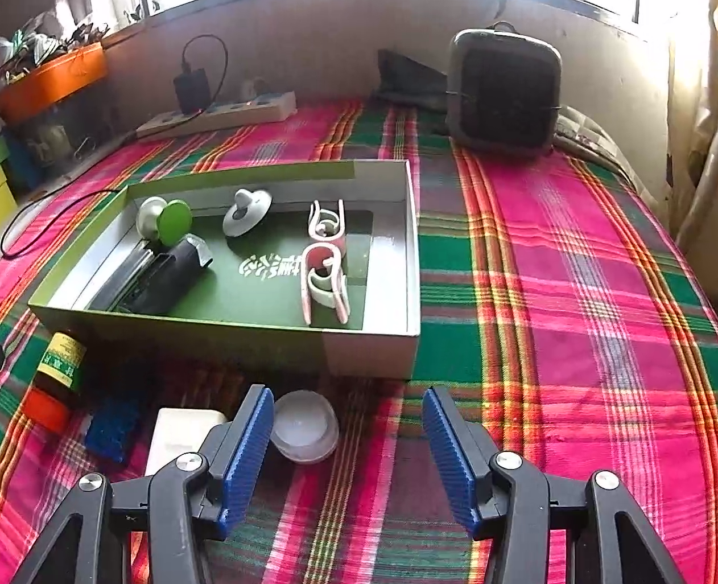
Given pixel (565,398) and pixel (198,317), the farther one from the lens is pixel (198,317).
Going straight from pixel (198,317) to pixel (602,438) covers 8.8 inches.
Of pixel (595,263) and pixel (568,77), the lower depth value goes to pixel (595,263).
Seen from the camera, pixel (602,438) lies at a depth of 5.0 inches.
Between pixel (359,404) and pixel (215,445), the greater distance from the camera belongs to pixel (359,404).
